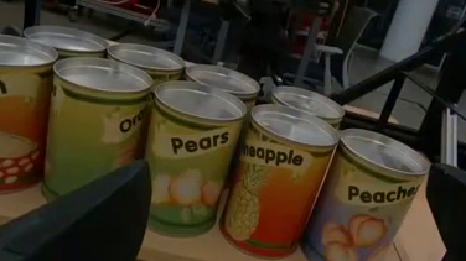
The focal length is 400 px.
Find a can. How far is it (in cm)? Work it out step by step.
Location: (187, 167)
Opposite edges: (161, 233), (204, 87)
Span in the image = sqrt((204 - 161)^2 + (233 - 87)^2) = 152 px
Physical span ≈ 11.1 cm
Depth = focal length * physical span / span in the image = 400 * 11.1 / 152 = 29.2 cm
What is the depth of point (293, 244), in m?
0.312
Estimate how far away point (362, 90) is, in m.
0.753
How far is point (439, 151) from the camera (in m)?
0.752
